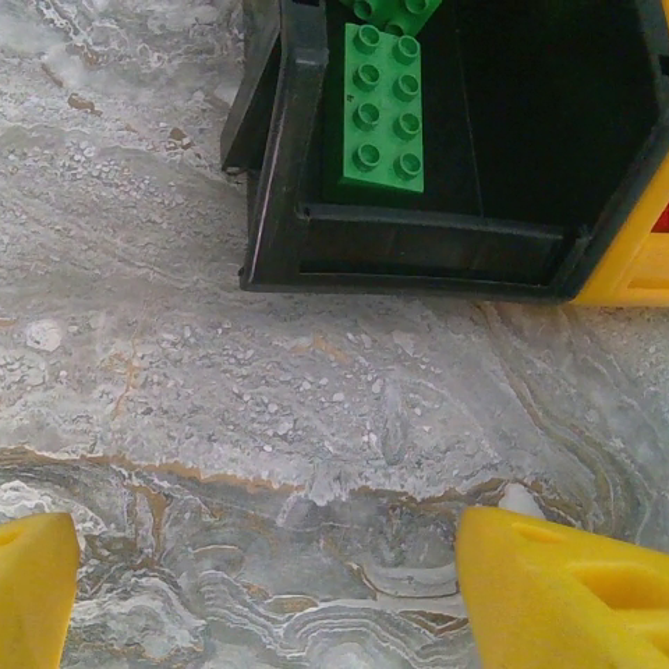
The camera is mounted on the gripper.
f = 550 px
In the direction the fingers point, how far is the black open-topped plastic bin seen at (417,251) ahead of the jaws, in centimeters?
9.5 cm
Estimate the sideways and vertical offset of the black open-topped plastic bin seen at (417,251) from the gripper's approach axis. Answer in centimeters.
right 4.7 cm and up 2.2 cm
